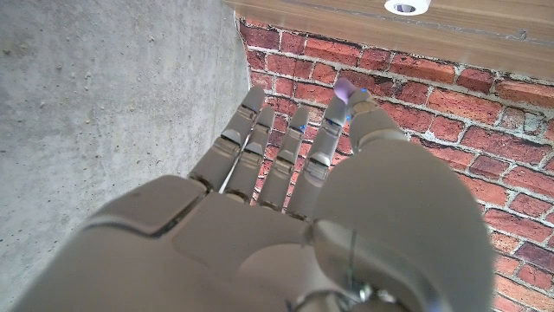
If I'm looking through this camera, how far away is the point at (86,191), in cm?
38 cm
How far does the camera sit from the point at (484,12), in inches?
11 in
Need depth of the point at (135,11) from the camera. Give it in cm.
36 cm
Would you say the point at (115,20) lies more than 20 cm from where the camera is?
yep
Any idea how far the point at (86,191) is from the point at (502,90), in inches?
41 in
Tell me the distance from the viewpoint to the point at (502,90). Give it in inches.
21 in
